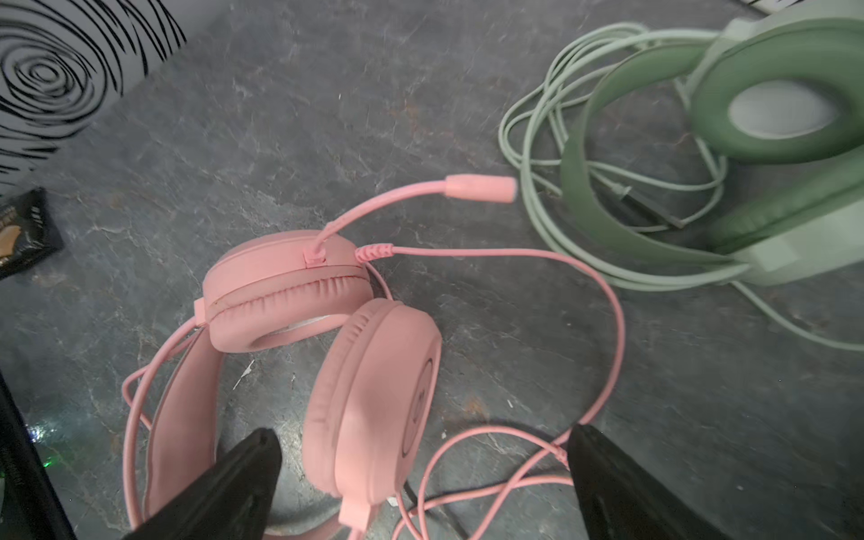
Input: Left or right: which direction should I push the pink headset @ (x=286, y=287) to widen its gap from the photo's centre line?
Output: left
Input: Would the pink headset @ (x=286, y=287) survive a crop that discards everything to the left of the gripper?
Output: no
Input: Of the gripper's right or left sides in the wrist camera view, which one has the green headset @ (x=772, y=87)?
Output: right
